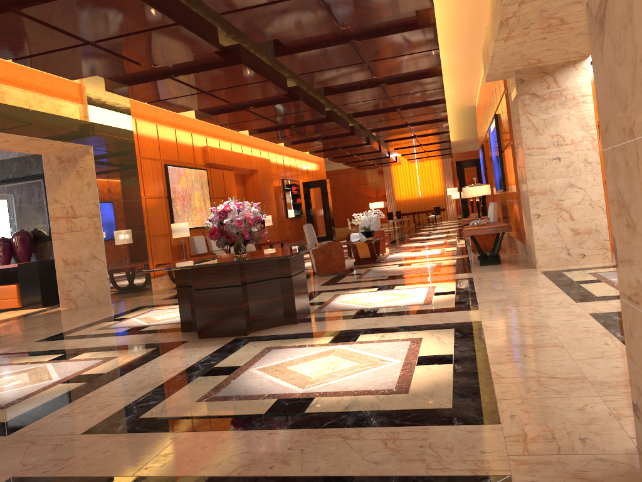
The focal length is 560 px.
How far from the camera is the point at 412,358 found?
12.8 feet

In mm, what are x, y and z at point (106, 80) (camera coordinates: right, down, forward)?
(-3150, -2030, 8174)

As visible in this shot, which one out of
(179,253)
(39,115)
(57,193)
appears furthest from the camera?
(179,253)

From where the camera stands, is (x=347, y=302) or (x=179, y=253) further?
(x=179, y=253)

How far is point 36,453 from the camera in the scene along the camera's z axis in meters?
2.94

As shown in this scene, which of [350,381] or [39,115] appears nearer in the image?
[350,381]

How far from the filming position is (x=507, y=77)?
26.3 ft

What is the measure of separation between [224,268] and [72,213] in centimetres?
549

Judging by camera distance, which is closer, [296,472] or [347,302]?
[296,472]

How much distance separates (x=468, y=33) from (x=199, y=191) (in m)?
6.97

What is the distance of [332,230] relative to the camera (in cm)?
2169

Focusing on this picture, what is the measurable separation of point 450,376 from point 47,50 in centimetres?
557

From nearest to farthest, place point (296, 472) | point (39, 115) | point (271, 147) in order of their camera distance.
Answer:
point (296, 472) → point (39, 115) → point (271, 147)

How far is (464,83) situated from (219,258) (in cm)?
1114

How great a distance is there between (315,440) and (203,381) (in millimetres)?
1509

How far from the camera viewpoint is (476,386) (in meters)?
3.17

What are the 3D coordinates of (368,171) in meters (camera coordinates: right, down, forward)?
(2.80, -2.83, 32.92)

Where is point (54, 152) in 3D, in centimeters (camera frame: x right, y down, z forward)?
(-465, -116, 969)

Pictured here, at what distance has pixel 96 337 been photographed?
6321 mm

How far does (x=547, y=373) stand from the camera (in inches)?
128

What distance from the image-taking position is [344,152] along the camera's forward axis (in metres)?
20.2

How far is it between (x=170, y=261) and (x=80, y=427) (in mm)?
8685

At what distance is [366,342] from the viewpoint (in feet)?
14.9
